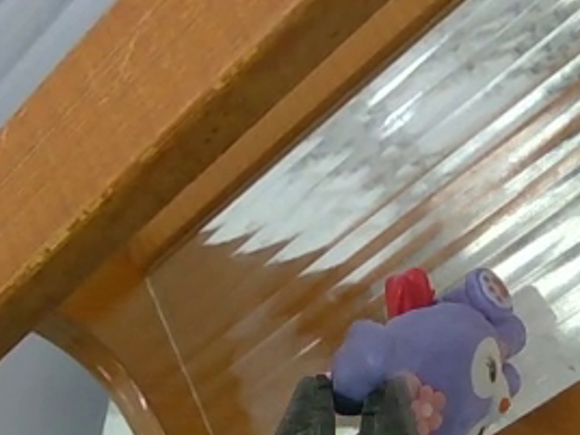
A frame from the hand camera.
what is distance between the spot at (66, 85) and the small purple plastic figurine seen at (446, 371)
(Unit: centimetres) 8.3cm
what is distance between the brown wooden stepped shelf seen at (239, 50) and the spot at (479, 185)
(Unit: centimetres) 31.5cm
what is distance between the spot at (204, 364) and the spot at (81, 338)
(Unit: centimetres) 4.5cm
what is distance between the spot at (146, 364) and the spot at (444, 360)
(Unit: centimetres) 13.3cm
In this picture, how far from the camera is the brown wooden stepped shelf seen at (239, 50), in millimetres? 88mm
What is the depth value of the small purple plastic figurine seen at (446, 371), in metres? 0.150m
